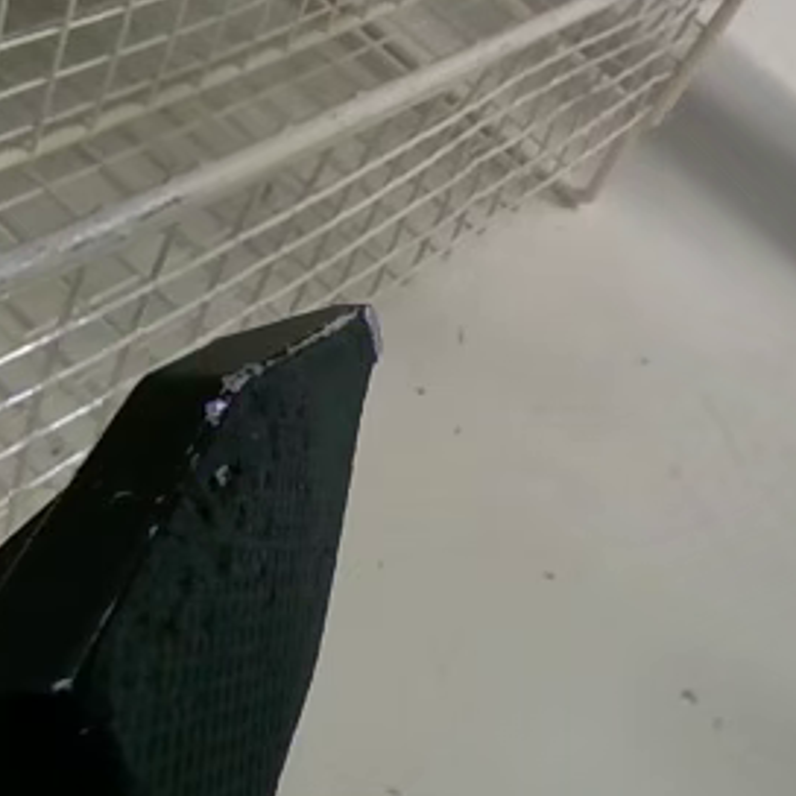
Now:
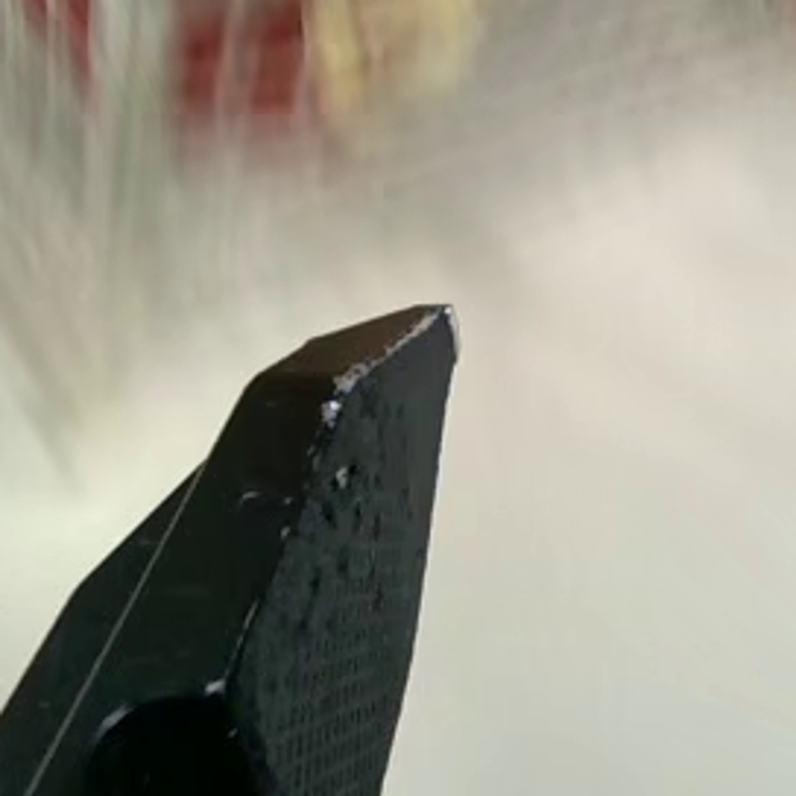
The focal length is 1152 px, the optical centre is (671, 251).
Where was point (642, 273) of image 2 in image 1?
hidden
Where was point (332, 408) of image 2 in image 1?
on the gripper
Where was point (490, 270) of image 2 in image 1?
hidden
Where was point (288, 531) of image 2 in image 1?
on the gripper
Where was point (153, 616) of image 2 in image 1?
on the gripper
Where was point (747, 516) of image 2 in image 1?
[477, 749]
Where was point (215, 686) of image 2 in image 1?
on the gripper
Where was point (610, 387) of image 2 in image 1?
hidden
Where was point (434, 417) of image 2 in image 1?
on the gripper
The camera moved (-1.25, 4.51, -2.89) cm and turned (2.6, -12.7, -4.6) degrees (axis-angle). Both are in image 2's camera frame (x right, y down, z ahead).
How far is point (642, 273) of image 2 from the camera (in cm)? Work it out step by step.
Same point in image 1: hidden, so can't triangulate
Depth ≈ 27.4 cm
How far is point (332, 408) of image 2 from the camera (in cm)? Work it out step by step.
Same point in image 1: it moves with the camera, so can't triangulate
Depth ≈ 7.2 cm
